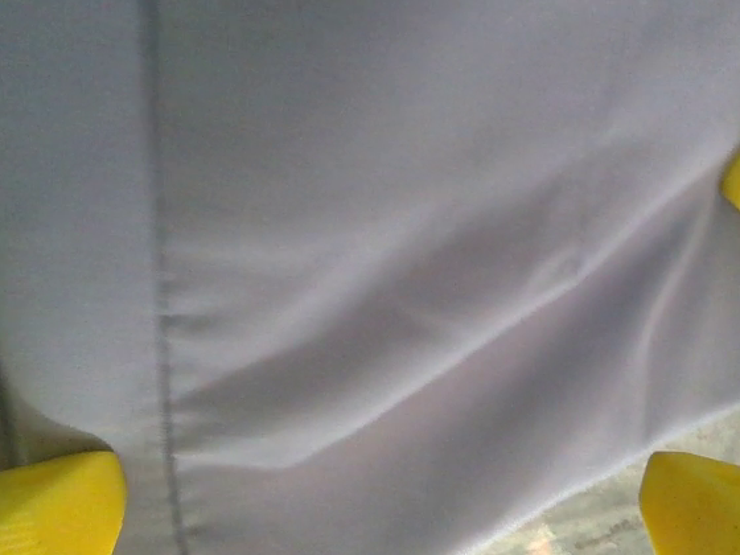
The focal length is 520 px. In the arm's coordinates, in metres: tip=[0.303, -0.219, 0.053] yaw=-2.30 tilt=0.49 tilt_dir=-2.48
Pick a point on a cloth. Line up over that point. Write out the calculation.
Cloth: pixel (374, 251)
Spot straight below the gripper: (315, 378)
Gap right in the image ~ 0.016 m
Gap up in the image ~ 0.028 m
Image right, in the arm's axes = (cos(yaw), sin(yaw)) = (cos(-2.30), sin(-2.30)) = (-0.666, -0.746)
Image up, in the arm's axes = (-sin(yaw), cos(yaw)) = (0.746, -0.666)
Move = gap right * image right + gap up * image up = 0.016 * (-0.666, -0.746) + 0.028 * (0.746, -0.666) = (0.010, -0.031) m
Target = tip + move = (0.303, -0.219) + (0.010, -0.031) = (0.313, -0.250) m
Length of the move = sqrt(0.010**2 + (-0.031)**2) = 0.033 m
Lined up before the move (within 0.02 m)? 0.033 >= 0.02, so no
